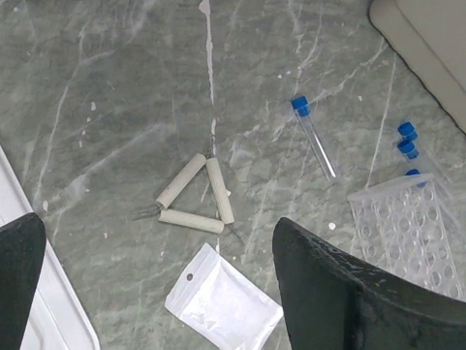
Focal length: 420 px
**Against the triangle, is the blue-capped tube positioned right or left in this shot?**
right

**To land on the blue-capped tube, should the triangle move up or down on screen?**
up

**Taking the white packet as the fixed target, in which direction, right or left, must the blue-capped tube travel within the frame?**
left

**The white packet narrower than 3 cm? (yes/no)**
No

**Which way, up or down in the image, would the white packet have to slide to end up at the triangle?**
up

